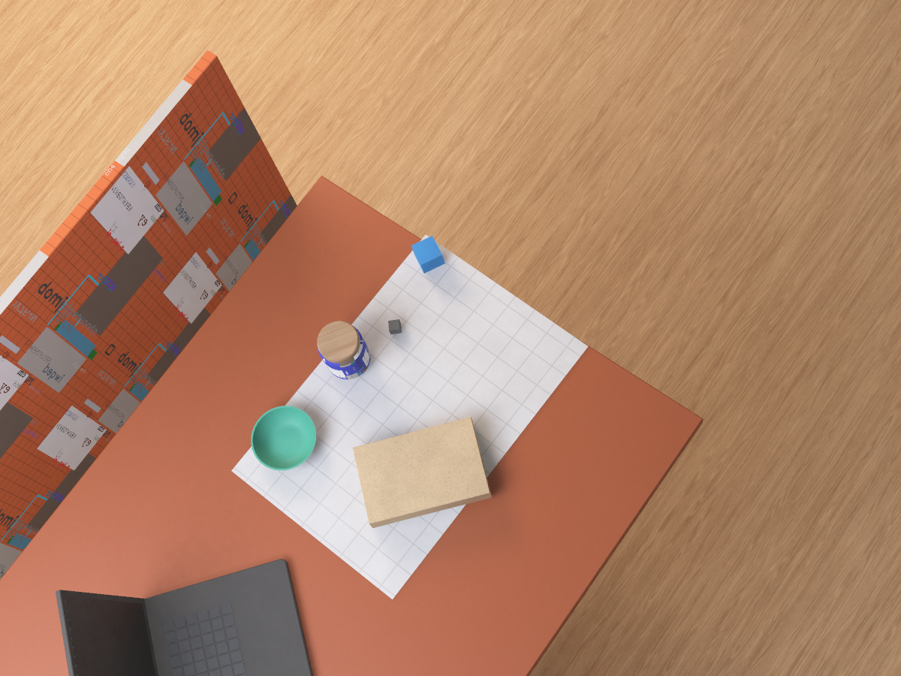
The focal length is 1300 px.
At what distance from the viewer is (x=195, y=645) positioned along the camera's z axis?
2.016 metres

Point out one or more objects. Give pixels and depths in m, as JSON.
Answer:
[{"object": "box", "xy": [421, 472], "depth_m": 2.038}, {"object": "block", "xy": [428, 254], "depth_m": 2.154}]

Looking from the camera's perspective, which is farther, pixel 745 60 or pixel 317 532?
pixel 745 60

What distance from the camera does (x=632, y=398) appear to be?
2.077 m

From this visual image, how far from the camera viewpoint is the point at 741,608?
2.690m

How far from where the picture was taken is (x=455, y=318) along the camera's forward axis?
84.80 inches

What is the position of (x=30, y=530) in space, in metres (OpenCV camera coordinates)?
(-0.793, 0.363, 2.448)

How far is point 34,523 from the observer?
8.032 feet

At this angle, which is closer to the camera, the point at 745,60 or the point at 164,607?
the point at 164,607

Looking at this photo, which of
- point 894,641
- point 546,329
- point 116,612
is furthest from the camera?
point 894,641

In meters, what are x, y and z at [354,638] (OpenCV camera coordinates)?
(-0.149, 0.465, 2.004)

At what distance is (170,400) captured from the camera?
216.5 cm

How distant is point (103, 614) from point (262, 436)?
375mm

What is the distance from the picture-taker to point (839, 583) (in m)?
2.683

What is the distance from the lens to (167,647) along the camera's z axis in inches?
79.55

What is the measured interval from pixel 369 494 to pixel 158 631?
394 millimetres

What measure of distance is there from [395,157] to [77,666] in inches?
63.74

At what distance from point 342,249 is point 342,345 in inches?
9.06
